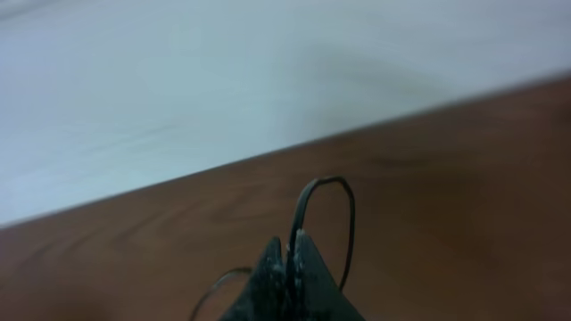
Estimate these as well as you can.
In camera coordinates, the spot at pixel column 482, row 209 has a depth of 42.8 centimeters.
In camera coordinates, the spot at pixel column 531, row 236 has a depth of 39.5 centimeters.
In camera coordinates, the spot at pixel column 386, row 42 has a depth of 40.5 centimeters.
